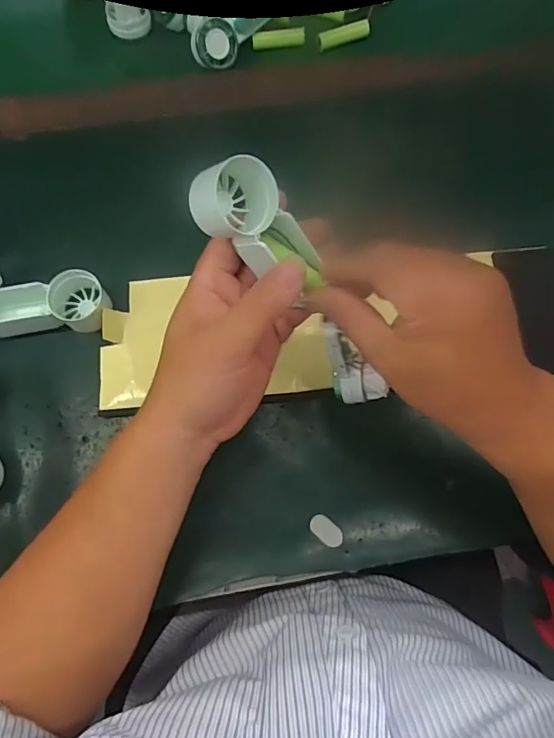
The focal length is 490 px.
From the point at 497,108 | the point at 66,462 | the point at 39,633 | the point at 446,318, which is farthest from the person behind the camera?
the point at 497,108

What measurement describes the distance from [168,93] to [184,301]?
294 mm

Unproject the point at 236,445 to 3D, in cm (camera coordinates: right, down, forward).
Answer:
(-3.1, 5.8, 37.1)

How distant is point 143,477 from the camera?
27.1cm

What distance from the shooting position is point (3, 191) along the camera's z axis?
40.9 cm

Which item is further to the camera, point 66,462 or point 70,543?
point 66,462

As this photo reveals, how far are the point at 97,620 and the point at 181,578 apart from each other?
0.266ft

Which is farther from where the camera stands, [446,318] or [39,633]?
[39,633]

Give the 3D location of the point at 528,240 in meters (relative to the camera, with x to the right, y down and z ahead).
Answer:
(0.231, -0.117, 0.445)

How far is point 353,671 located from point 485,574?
0.39m

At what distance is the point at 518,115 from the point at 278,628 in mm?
462

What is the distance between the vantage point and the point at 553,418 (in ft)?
0.85

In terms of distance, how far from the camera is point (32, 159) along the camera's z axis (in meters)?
0.42

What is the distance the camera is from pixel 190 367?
26.5cm

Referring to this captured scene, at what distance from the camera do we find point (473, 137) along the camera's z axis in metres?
0.46

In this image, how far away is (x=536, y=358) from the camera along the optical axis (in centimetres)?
40.0

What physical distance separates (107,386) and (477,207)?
38.2 centimetres

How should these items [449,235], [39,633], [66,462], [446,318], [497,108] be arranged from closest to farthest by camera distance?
[446,318]
[39,633]
[66,462]
[497,108]
[449,235]

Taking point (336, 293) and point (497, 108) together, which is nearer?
point (336, 293)

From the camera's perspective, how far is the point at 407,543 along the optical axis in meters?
0.35

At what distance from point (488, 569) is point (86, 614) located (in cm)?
48.1

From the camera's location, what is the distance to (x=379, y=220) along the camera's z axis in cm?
52.6

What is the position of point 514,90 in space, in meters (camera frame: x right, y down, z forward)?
(0.209, -0.244, 0.427)
